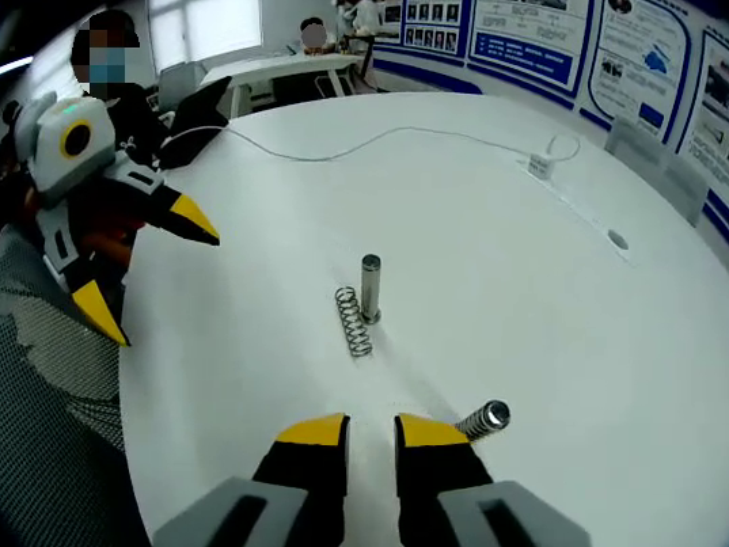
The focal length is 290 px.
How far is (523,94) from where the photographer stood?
1.76 meters

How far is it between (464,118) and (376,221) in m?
0.47

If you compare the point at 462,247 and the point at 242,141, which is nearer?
the point at 462,247

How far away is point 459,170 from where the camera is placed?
374 millimetres

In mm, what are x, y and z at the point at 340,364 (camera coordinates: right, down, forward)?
(-17, 61, 185)

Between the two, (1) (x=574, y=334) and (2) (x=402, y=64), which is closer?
(1) (x=574, y=334)

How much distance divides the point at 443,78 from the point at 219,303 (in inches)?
128.88

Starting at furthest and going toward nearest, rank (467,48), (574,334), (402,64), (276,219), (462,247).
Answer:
1. (402,64)
2. (467,48)
3. (276,219)
4. (462,247)
5. (574,334)

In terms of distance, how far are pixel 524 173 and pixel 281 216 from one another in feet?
1.23

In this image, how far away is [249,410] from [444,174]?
0.35 m

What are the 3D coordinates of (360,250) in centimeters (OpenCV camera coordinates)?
(-0.4, -2.1, 25.8)

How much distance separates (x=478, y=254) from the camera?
25.7 centimetres

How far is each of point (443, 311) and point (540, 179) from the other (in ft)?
1.08

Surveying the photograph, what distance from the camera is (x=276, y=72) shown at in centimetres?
150.9

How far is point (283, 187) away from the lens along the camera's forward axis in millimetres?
332

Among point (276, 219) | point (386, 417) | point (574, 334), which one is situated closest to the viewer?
point (386, 417)

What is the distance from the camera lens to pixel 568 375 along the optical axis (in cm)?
17.1

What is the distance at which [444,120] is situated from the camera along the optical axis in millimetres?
539

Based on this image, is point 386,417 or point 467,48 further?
point 467,48

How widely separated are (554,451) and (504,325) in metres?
0.11

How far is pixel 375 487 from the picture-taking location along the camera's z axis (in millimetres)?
130

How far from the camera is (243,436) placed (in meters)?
0.15

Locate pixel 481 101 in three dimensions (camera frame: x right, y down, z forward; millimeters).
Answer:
(369, -558, 741)
